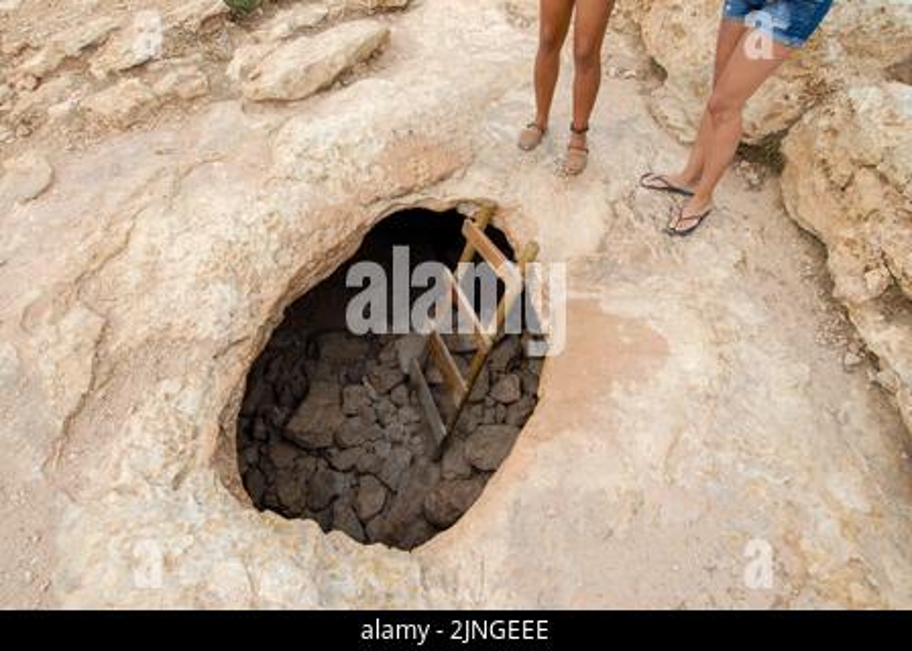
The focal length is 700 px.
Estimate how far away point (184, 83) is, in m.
4.23
